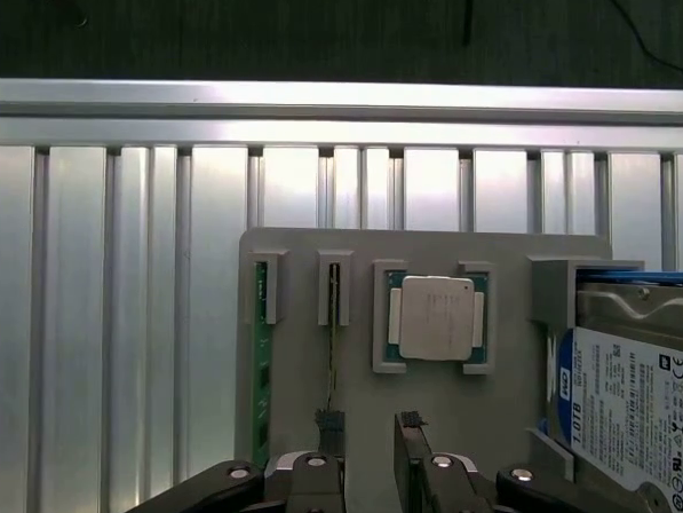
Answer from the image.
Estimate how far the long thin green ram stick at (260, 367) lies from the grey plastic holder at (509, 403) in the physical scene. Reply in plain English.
About 13.7 centimetres.
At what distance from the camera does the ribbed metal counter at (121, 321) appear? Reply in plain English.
I'd estimate 25.0 centimetres.
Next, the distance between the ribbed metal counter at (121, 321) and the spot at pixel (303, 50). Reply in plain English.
That's roughly 102.4 centimetres.
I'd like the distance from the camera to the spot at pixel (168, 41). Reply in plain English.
110.9 centimetres, roughly.
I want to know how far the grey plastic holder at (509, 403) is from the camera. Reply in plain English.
24.5 centimetres, roughly.
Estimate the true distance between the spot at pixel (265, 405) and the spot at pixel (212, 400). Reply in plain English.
Close to 3.3 centimetres.
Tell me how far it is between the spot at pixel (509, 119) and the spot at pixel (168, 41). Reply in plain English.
Best guess: 109.2 centimetres.
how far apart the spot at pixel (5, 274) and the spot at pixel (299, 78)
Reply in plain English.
My estimate is 97.6 centimetres.
